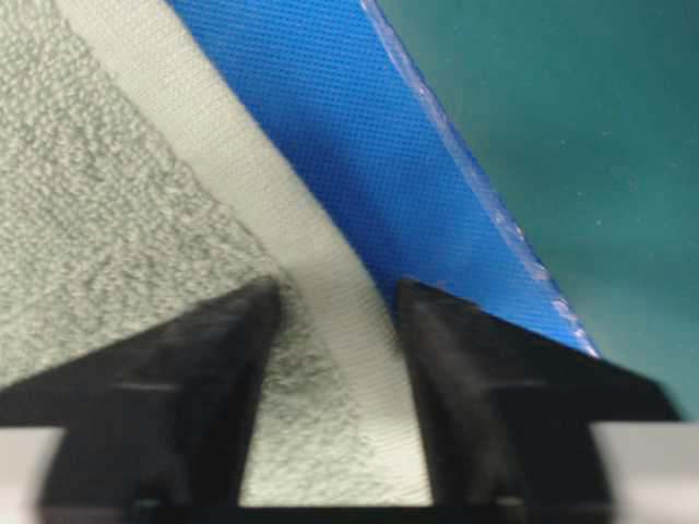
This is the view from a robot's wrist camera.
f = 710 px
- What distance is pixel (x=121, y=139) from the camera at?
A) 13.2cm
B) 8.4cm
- A) 13.2cm
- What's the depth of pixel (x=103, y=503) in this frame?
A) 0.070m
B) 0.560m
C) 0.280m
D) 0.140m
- A) 0.070m
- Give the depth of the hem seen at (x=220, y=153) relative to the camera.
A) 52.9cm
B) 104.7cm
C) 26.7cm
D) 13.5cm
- D) 13.5cm
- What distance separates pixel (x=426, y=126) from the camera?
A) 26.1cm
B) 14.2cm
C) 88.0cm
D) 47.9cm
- B) 14.2cm
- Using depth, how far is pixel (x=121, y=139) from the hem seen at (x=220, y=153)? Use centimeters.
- 1.8cm
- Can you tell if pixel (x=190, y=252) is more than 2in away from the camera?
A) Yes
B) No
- A) Yes
